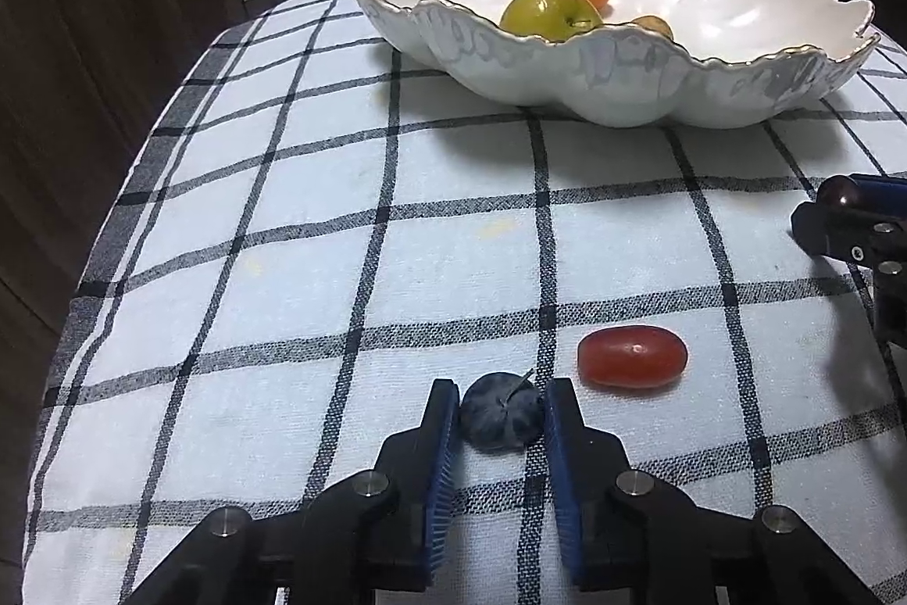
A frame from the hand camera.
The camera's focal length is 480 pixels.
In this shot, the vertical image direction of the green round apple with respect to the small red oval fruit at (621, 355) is up.
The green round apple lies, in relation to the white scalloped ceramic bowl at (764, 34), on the left side of it in the image.
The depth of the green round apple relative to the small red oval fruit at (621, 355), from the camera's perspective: farther.
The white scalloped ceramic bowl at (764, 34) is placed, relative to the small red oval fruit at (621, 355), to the right in this shot.
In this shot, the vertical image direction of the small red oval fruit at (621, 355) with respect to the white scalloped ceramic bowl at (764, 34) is down.
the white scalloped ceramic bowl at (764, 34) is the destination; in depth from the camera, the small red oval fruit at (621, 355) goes farther
